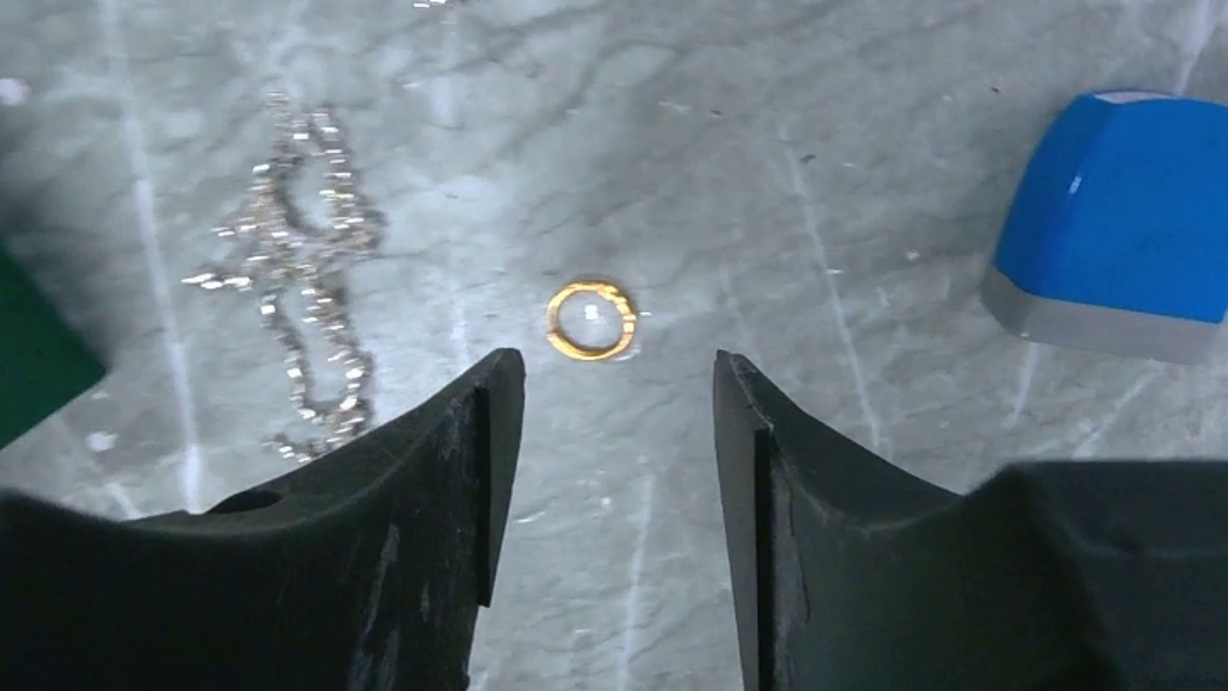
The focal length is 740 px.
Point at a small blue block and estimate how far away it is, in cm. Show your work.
Pixel: (1137, 224)
Endpoints: (1090, 349), (1180, 98)
Apparent span = √((1180 - 1090)² + (349 - 98)²) = 267 px
Actual span ≈ 5.2 cm
Depth = focal length · actual span / apparent span = 740 · 5.2 / 267 = 14.4 cm
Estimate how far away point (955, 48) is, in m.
0.153
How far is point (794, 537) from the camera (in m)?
0.076
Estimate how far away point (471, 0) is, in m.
0.154
